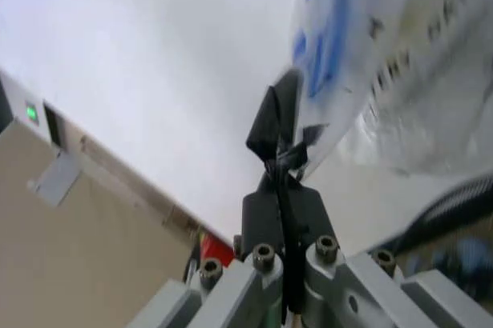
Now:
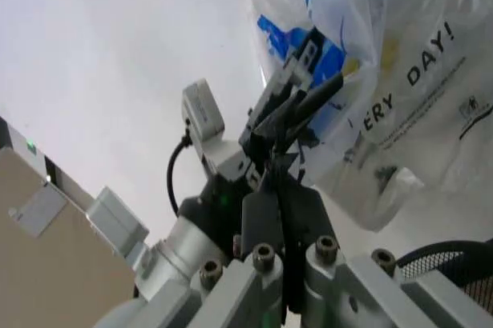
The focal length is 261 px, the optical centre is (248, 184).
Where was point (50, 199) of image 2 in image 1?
[64, 170]
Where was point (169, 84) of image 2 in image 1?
[208, 47]
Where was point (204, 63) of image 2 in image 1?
[246, 25]
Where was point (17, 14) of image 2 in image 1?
out of view
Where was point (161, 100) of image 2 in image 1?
[199, 63]
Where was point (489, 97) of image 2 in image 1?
out of view
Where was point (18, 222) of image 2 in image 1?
[37, 192]
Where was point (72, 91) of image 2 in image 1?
[106, 60]
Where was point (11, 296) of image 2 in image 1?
[41, 262]
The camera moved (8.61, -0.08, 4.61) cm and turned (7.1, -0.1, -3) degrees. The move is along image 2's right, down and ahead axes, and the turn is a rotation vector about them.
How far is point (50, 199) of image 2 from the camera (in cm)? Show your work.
Same point in image 1: (64, 170)
Lens distortion: small
Without the rotation = (64, 170) rotated by (-7.1, 0.1, 3) degrees = (65, 193)
Parallax in x = 65 - 50 = 15 px
Pixels from centre = 65 - 248 = -183 px
Depth = (focal length · move right - pixels from centre · move ahead) / parallax = (261 · 8.61 - (-183) · 4.61) / 15 = (2247.21 - (-843.63)) / 15 = 3090.84 / 15 = 206.1 cm
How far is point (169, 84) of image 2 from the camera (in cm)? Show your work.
Same point in image 1: (208, 47)
Lens distortion: small, but non-square pixels can throw off triangulation
Estimated depth ≈ 52.2 cm
